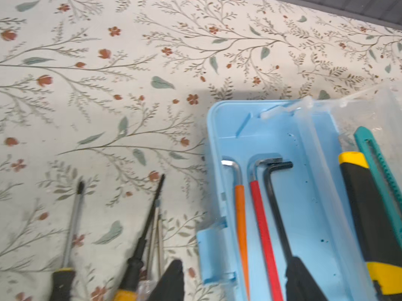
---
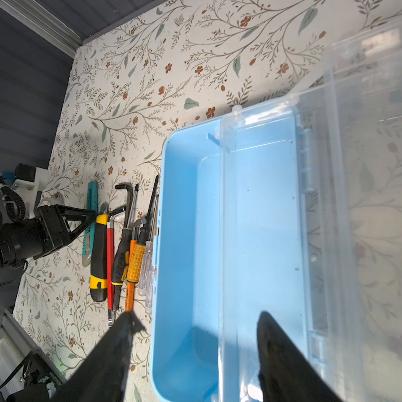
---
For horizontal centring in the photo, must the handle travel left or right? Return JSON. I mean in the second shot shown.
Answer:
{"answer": "right"}
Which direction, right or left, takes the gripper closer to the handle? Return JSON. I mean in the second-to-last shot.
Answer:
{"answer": "right"}
